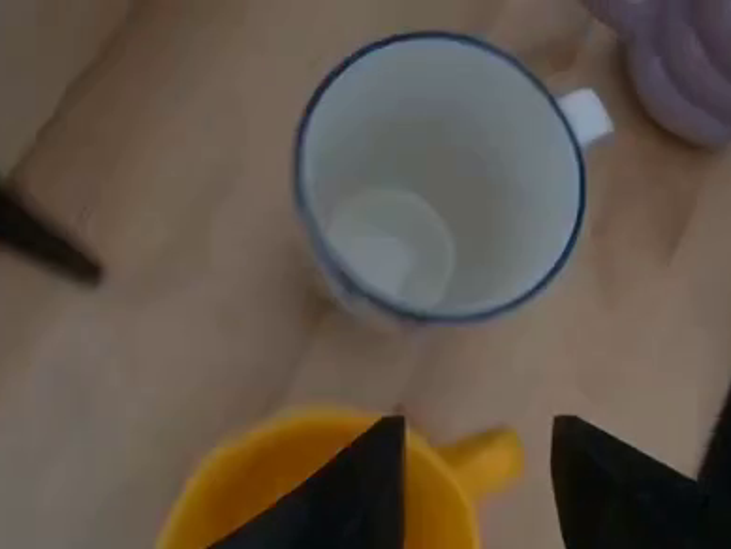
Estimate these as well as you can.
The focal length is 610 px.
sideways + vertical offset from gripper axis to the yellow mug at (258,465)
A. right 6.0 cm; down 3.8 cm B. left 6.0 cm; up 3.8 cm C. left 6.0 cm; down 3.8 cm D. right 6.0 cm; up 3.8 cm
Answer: C
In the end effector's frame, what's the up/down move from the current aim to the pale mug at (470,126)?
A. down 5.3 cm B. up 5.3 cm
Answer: B
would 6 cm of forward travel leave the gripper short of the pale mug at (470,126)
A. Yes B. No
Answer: A
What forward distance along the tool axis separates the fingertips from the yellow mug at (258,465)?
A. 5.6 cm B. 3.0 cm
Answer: A
